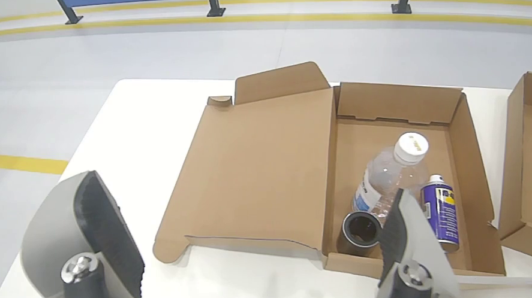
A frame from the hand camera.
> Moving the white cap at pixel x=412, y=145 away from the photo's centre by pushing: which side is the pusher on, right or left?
left
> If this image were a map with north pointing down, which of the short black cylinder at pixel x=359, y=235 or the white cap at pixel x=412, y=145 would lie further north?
the short black cylinder
